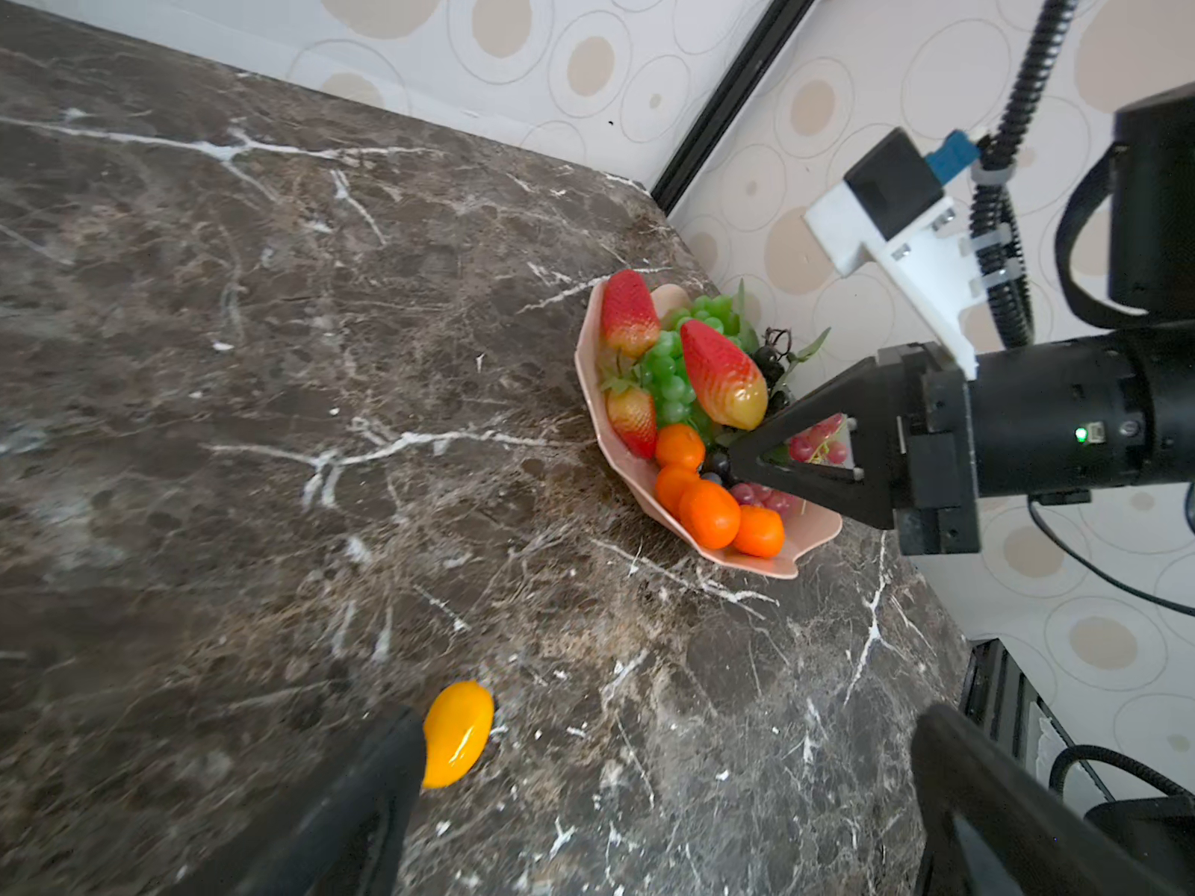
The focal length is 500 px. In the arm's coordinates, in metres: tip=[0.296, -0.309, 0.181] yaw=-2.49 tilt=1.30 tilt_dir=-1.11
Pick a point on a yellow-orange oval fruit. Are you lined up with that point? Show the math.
Yellow-orange oval fruit: at (458, 732)
Spot straight below the gripper: (405, 860)
Error right in the image ≈ 0.003 m
Error up in the image ≈ 0.037 m
Image right, in the arm's axes = (cos(yaw), sin(yaw)) = (cos(-2.49), sin(-2.49)) = (-0.795, -0.606)
Image up, in the arm's axes = (-sin(yaw), cos(yaw)) = (0.606, -0.795)
Move = error right × image right + error up × image up = 0.003 × (-0.795, -0.606) + 0.037 × (0.606, -0.795) = (0.020, -0.031) m
Target = tip + move = (0.296, -0.309) + (0.020, -0.031) = (0.316, -0.340) m
Distance to move = √(0.020² + (-0.031)²) = 0.037 m
Lined up (within 0.02 m)? 0.037 ≥ 0.02, so no
